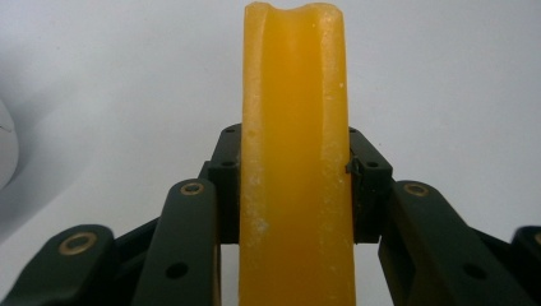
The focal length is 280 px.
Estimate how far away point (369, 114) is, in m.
0.213
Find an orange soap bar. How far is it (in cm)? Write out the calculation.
Pixel: (295, 242)
Endpoints: (241, 154), (348, 154)
Size in the image = 348 - 241 = 107 px
Physical size ≈ 3.3 cm
Depth = focal length × physical size / size in the image = 280 × 3.3 / 107 = 8.6 cm
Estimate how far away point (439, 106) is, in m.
0.221
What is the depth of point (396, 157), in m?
0.207
